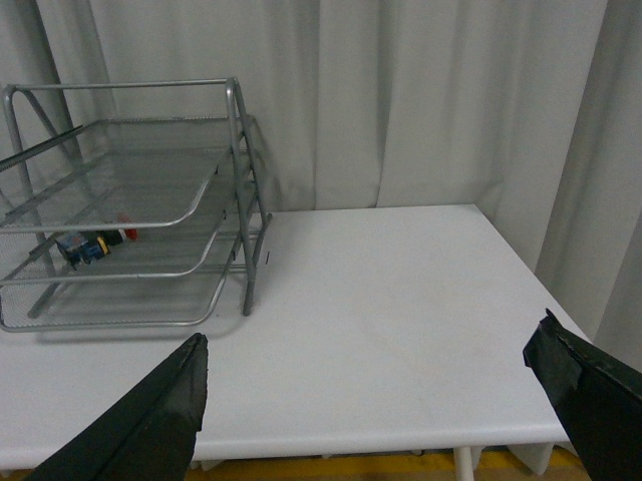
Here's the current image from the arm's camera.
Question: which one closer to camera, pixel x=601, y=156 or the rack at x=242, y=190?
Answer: rack at x=242, y=190

